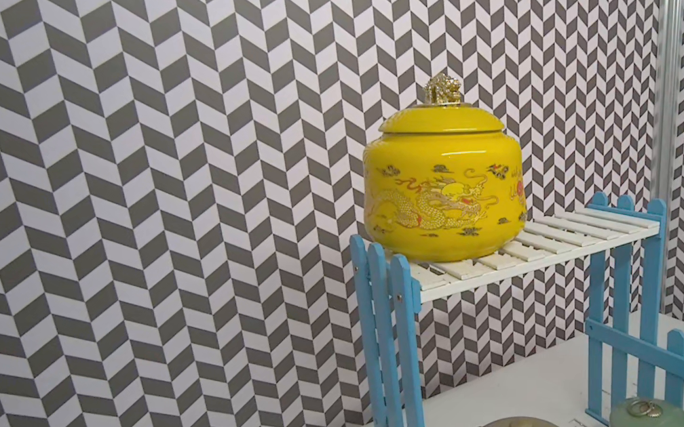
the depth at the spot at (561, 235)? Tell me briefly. The z-distance from the camera to the spot at (561, 235) is 38.3 cm.
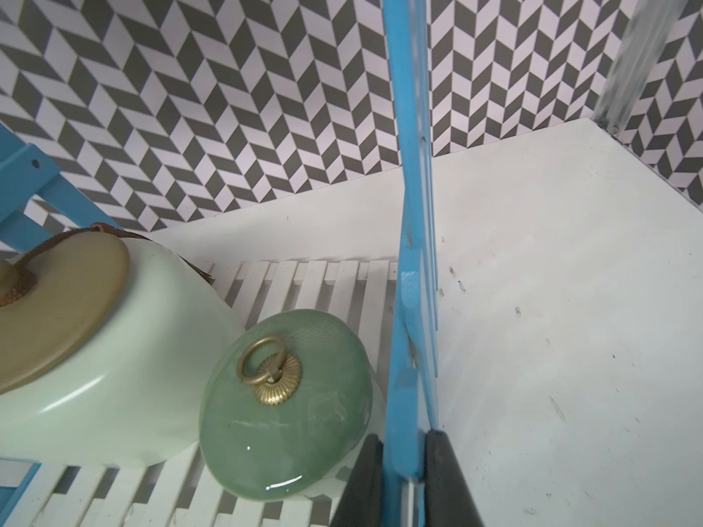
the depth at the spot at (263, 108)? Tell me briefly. The z-distance from the camera to the spot at (263, 108) is 34.7 cm.
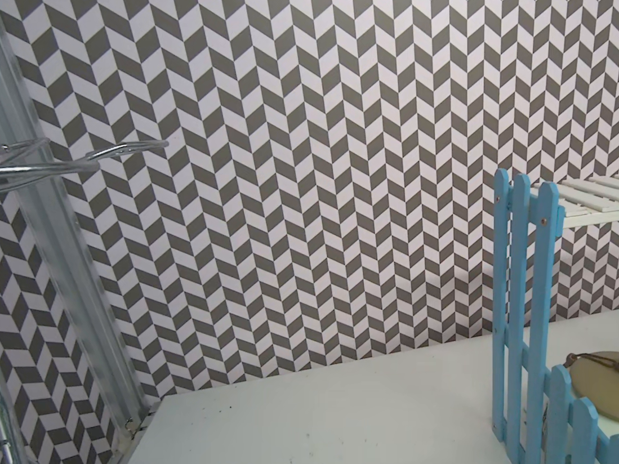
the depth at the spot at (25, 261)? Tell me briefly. The z-distance from the camera to the spot at (25, 261) is 54.0 cm.
